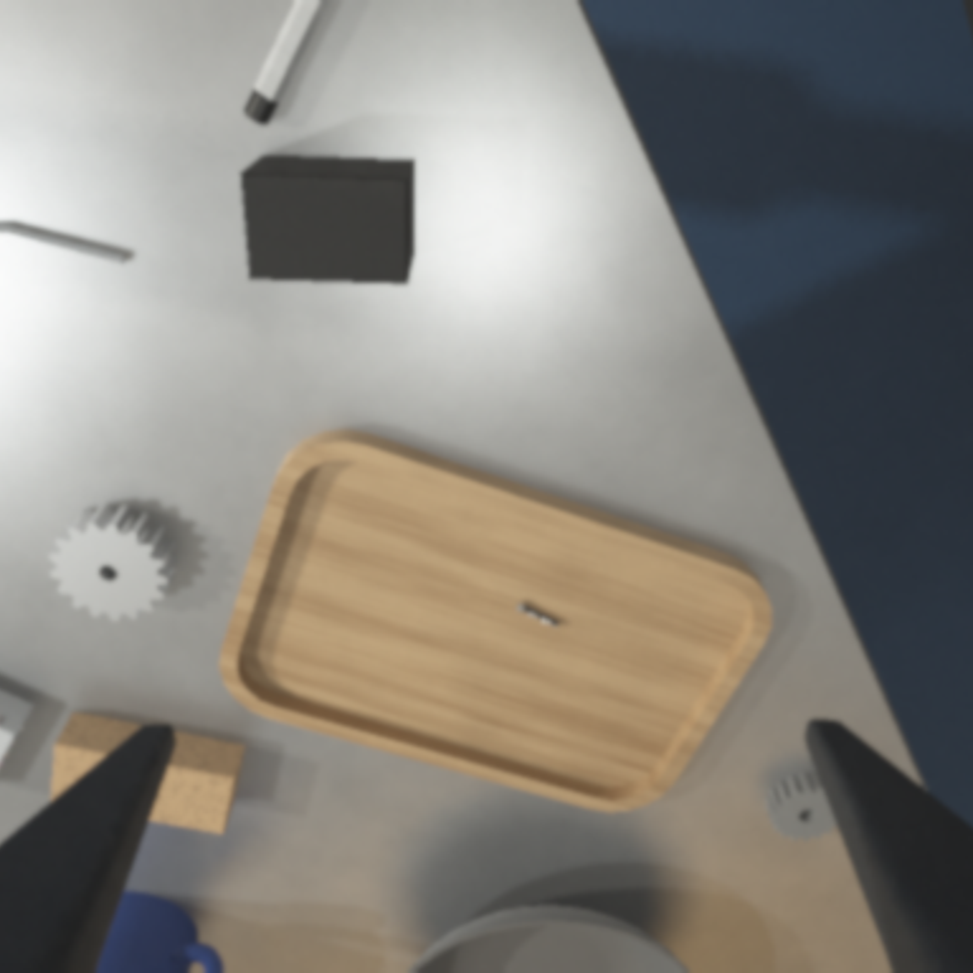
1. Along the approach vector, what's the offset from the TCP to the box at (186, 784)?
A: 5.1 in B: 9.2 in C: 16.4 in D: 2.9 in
B
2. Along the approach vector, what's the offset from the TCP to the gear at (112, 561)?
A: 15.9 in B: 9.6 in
B
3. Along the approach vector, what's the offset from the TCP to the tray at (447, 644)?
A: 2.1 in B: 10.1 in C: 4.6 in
B
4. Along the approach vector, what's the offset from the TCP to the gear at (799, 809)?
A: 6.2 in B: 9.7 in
B
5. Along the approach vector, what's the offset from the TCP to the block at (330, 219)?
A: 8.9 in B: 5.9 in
A
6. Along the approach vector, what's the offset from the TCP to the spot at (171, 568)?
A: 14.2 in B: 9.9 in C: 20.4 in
B
